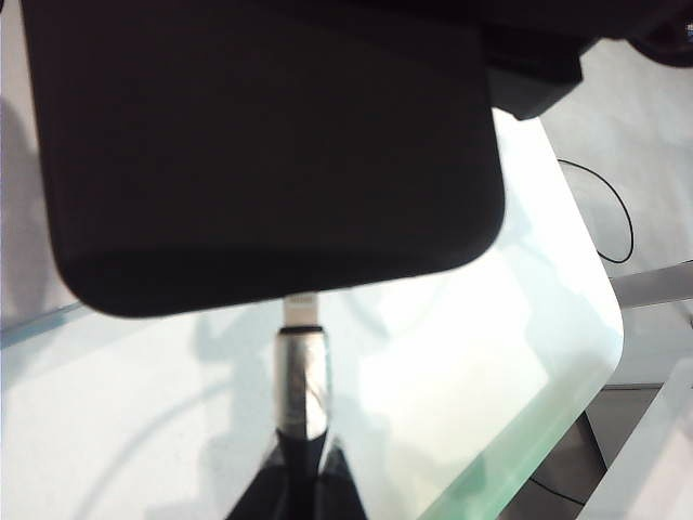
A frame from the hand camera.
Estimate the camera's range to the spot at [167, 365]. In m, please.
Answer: Approximately 0.194 m.
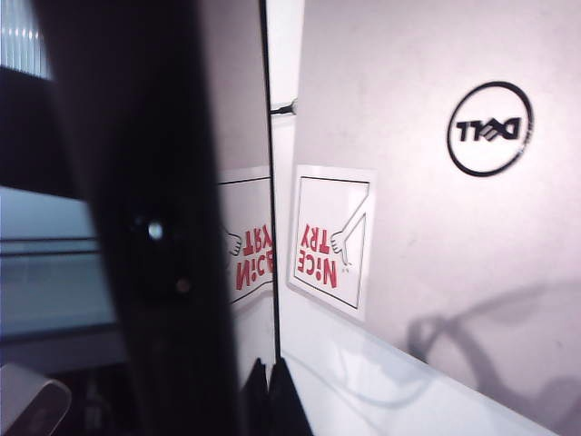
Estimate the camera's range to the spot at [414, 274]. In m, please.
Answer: Approximately 0.211 m.
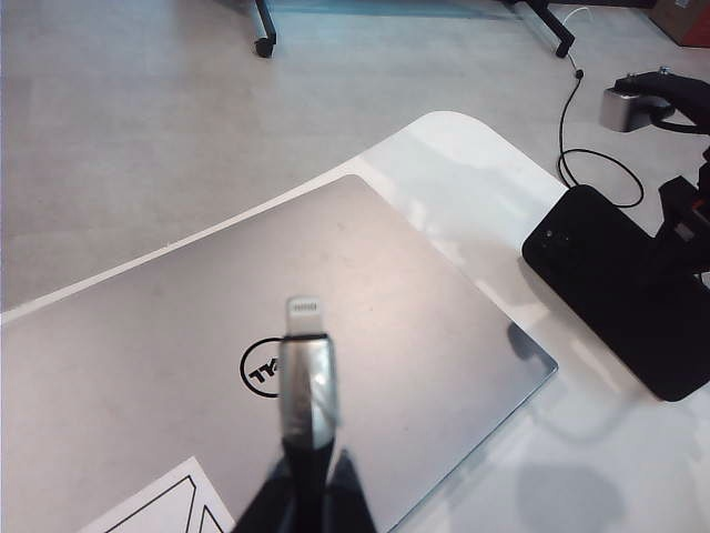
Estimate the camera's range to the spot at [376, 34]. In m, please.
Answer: Approximately 2.044 m.
